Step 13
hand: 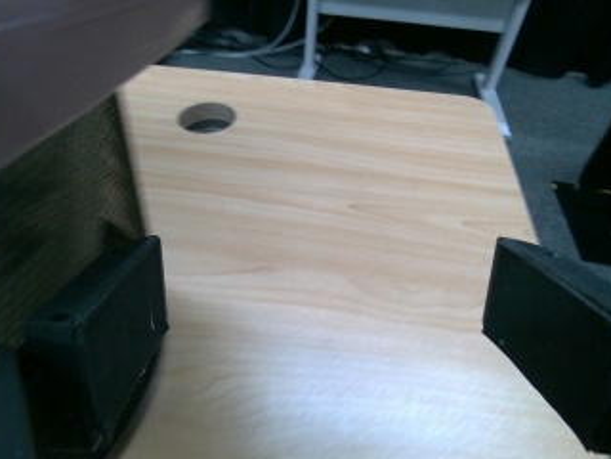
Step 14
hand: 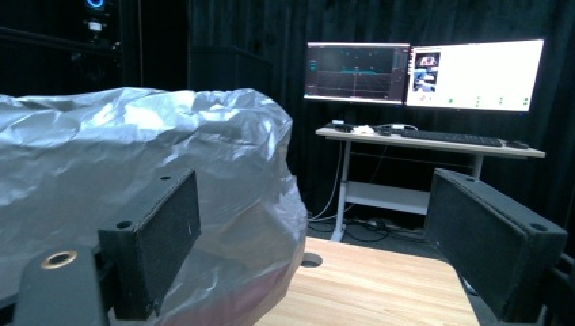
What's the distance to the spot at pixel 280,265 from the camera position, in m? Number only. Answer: 0.169
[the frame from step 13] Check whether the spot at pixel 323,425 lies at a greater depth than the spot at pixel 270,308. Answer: Nope
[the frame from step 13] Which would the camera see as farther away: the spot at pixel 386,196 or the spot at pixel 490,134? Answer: spot at pixel 490,134
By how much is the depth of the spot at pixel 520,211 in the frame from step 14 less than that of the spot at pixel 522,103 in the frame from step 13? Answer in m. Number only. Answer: 1.576
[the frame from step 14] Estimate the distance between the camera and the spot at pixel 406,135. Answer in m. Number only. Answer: 1.508
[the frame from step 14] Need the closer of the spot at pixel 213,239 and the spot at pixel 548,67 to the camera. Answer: spot at pixel 213,239
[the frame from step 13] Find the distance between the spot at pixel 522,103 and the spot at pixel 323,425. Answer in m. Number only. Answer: 1.779
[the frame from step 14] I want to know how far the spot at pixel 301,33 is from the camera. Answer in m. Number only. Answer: 2.068
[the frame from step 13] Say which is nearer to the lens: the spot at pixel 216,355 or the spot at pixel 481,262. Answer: spot at pixel 216,355
